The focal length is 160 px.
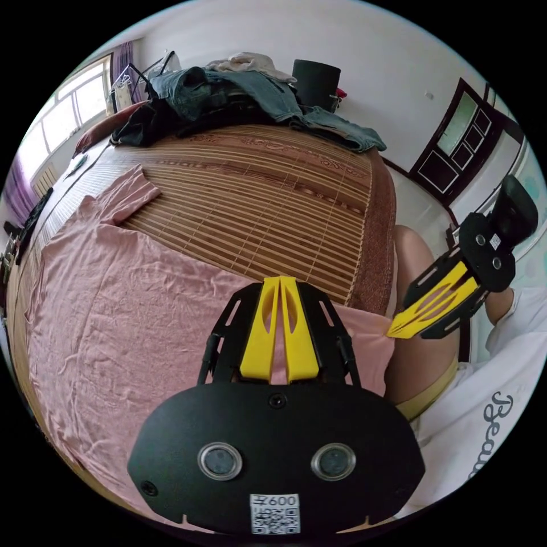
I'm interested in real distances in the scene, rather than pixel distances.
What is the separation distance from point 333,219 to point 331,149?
0.32m

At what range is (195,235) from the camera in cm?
28.5

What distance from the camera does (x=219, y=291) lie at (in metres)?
0.25

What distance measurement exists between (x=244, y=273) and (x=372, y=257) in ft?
0.85

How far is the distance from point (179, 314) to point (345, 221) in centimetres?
37.4

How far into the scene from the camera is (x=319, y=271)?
282 millimetres

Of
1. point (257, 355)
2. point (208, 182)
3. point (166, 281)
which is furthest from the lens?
point (208, 182)

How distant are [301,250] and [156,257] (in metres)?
0.28

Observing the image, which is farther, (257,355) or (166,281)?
(166,281)

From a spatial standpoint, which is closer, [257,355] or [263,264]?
[257,355]

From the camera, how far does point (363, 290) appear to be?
27.7 cm

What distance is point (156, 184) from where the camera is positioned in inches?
13.23

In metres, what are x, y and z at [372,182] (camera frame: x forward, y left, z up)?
(0.369, -0.279, 0.283)

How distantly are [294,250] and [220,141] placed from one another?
18.28 inches

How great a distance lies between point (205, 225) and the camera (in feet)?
0.97

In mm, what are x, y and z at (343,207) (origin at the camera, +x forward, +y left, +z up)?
(339, -157, 170)

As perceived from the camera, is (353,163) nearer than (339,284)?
No

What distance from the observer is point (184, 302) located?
0.764ft

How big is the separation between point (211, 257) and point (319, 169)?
1.172 feet

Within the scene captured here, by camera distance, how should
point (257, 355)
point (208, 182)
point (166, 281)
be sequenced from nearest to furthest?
point (257, 355), point (166, 281), point (208, 182)

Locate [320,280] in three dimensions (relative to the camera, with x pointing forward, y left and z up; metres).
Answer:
(0.277, -0.077, -0.002)

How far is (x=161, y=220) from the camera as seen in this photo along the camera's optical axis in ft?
0.96

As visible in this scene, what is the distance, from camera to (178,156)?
14.74 inches
